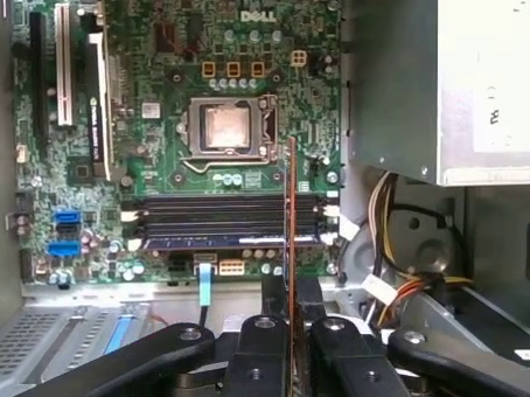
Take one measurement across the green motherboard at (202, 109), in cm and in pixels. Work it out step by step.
Physical size ≈ 24.4 cm
Edge pixels: (15, 109), (339, 110)
Size in the image = √((339 − 15)² + (110 − 109)²) = 324 px
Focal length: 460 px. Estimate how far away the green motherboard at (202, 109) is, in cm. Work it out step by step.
Depth = focal length × physical size ÷ size in the image = 460 × 24.4 ÷ 324 = 34.6 cm
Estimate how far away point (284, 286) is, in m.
0.153
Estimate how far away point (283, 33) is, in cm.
35.0
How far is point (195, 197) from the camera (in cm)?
34.7
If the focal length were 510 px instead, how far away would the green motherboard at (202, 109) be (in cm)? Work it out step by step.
Depth = focal length × physical size ÷ size in the image = 510 × 24.4 ÷ 324 = 38.4 cm
